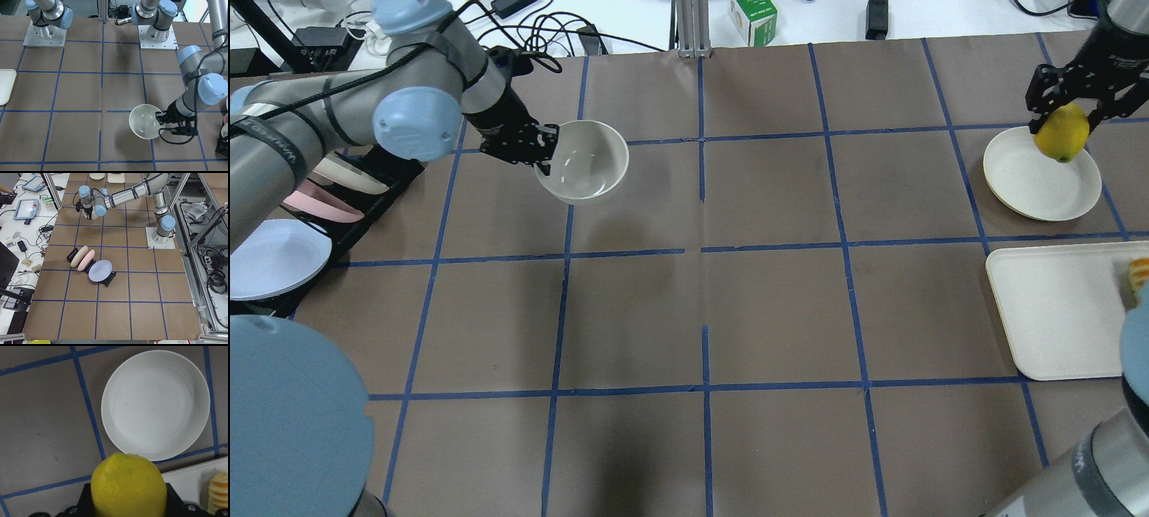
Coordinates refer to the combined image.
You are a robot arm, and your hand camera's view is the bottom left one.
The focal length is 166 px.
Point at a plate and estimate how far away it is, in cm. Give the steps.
Pixel: (154, 403)
Opposite edges: (104, 388), (207, 420)
Size in the image = √((207 - 104)² + (420 - 388)²) = 108 px
Physical size ≈ 19.9 cm
Distance = focal length · physical size / size in the image = 166 · 19.9 / 108 = 30.6 cm
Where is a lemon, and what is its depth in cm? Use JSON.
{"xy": [128, 486], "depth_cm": 12.9}
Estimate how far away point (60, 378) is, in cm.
29.8
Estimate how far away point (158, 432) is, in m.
0.332
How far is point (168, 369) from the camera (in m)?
0.299
